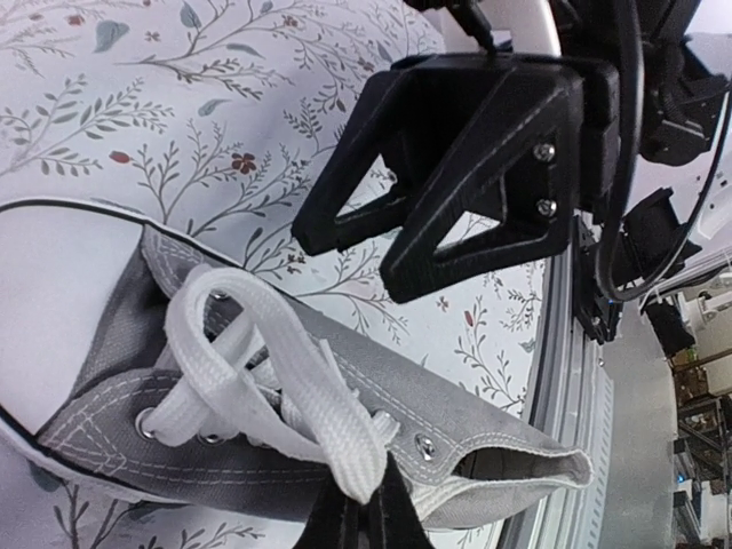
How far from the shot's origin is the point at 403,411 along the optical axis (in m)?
0.12

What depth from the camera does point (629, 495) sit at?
32.5 centimetres

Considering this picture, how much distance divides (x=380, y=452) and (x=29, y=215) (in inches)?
4.23

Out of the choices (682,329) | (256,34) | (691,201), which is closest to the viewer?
(256,34)

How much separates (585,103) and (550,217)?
0.138 feet

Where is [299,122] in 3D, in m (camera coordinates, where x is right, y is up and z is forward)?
(-0.038, 0.088, 0.222)

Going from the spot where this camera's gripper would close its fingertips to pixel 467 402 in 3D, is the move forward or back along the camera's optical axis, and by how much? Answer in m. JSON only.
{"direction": "forward", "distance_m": 0.047}

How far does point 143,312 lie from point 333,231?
70mm

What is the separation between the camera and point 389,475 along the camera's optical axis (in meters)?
0.08

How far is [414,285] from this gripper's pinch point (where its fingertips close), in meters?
0.05

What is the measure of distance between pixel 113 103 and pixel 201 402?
0.15 metres

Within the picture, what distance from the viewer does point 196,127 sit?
0.17 meters

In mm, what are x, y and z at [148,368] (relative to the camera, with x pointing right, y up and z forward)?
(-50, -23, 80)

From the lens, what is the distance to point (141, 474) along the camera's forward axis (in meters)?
0.08

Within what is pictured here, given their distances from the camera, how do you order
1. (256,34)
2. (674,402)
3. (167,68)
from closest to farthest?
(167,68) < (256,34) < (674,402)

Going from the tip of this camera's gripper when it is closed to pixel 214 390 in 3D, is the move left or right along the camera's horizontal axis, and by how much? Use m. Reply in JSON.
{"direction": "left", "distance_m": 0.031}

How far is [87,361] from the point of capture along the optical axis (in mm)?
76

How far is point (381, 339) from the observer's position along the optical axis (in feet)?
0.64

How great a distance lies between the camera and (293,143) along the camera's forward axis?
0.21m

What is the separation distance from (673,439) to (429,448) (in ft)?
2.48

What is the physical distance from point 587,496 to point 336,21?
0.48 m

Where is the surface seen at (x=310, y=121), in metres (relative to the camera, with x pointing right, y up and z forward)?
(-0.032, 0.091, 0.228)

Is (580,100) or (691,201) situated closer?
(580,100)

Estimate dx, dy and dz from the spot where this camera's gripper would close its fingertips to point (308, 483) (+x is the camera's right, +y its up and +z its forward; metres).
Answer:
(-0.016, -0.009, 0.006)

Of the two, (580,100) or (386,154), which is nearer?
(580,100)

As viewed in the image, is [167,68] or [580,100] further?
[167,68]

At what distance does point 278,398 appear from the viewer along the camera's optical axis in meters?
0.09
